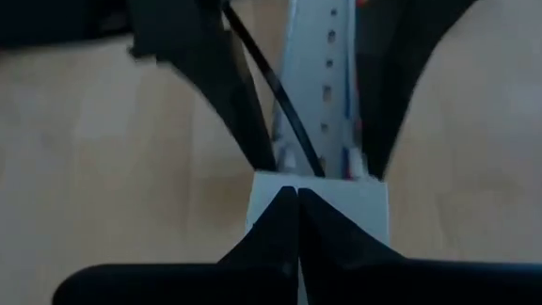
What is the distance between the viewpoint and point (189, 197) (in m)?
0.16

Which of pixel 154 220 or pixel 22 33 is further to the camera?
pixel 154 220

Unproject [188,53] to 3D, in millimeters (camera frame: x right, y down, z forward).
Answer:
(-26, -31, 95)

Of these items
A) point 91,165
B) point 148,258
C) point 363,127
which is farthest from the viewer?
point 91,165

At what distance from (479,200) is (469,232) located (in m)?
0.02

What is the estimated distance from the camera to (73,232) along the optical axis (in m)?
0.16

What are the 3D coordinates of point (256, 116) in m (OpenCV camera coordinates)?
(-0.005, -0.013, 0.113)

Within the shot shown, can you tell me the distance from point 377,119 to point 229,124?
56mm

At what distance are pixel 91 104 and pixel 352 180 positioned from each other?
172 millimetres

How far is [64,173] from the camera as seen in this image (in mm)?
175

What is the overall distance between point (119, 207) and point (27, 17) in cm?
10.8

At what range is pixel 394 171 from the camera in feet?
0.51

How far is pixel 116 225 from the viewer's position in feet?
0.52

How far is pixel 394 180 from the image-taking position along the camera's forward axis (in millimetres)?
153

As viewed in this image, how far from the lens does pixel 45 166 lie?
179 millimetres

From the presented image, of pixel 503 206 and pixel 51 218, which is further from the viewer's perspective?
pixel 51 218

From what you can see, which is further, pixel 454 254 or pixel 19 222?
pixel 19 222

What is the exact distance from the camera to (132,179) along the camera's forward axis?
0.554 feet

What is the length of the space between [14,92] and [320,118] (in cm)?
21.5

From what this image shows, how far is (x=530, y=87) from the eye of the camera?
0.17 metres

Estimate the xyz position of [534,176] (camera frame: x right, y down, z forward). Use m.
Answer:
(0.126, 0.011, 0.147)

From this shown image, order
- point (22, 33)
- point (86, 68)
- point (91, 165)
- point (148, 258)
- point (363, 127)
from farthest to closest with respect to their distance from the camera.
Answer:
1. point (86, 68)
2. point (91, 165)
3. point (148, 258)
4. point (363, 127)
5. point (22, 33)

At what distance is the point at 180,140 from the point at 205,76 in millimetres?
84
